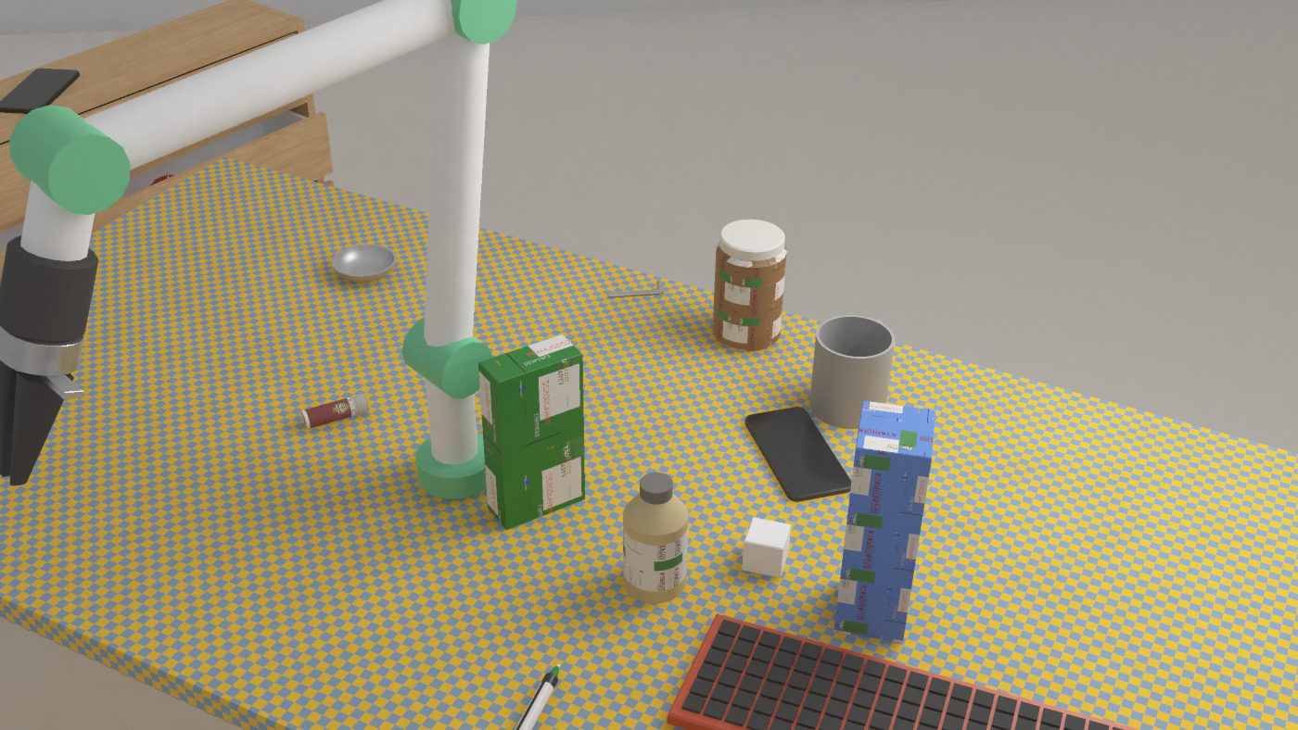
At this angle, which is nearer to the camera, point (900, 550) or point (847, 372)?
point (900, 550)

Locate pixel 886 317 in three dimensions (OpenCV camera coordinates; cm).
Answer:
(48.5, -9.7, 295.2)

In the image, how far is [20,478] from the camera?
112.6 cm

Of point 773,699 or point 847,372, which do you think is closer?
point 773,699

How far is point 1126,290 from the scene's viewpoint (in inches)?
120.09

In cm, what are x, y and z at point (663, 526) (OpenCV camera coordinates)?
(1.3, 14.5, 129.7)

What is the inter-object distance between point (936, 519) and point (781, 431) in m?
0.20

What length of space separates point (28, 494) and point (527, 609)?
1.765 feet

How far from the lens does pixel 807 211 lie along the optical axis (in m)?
3.32

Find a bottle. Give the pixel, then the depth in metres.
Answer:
(655, 541), 1.300 metres

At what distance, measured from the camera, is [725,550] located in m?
1.40

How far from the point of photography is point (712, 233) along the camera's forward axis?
322.7 cm

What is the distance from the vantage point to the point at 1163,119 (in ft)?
12.30

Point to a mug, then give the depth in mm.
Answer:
(848, 373), 1528 mm

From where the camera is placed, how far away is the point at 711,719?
1.21 metres

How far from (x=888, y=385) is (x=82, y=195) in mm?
868

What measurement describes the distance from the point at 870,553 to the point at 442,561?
16.22 inches

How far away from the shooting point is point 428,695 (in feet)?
4.09
